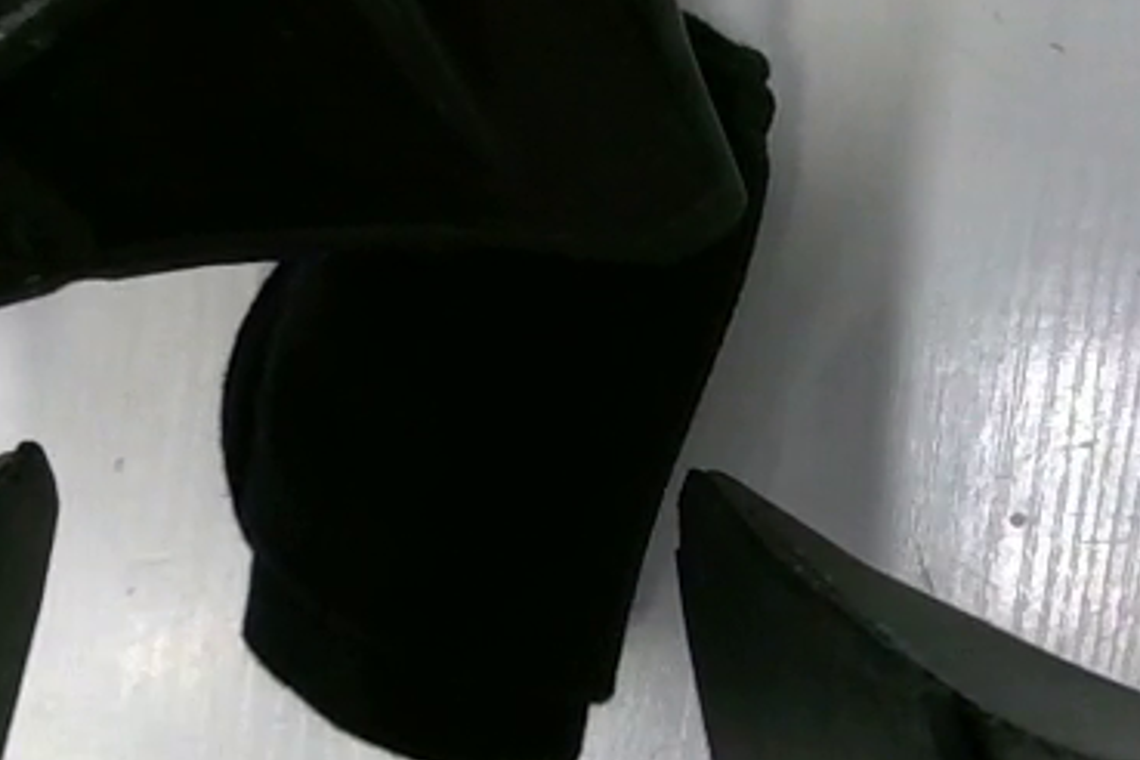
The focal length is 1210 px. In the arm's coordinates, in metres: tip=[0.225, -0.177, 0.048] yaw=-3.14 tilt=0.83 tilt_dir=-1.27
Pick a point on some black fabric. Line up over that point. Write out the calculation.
Black fabric: at (455, 424)
Where the gripper would land: (410, 465)
Offset right in the picture ≈ 0.006 m
Offset up in the picture ≈ 0.006 m
Picture right, in the arm's axes = (cos(yaw), sin(yaw)) = (cos(-3.14), sin(-3.14)) = (-1.000, -0.002)
Picture up, in the arm's axes = (-sin(yaw), cos(yaw)) = (0.002, -1.000)
Move = offset right × picture right + offset up × picture up = 0.006 × (-1.000, -0.002) + 0.006 × (0.002, -1.000) = (-0.006, -0.006) m
Goal = tip + move = (0.225, -0.177) + (-0.006, -0.006) = (0.219, -0.183) m
Distance to move = √((-0.006)² + (-0.006)²) = 0.008 m
Lined up already (within 0.02 m)? 0.008 < 0.02, so yes
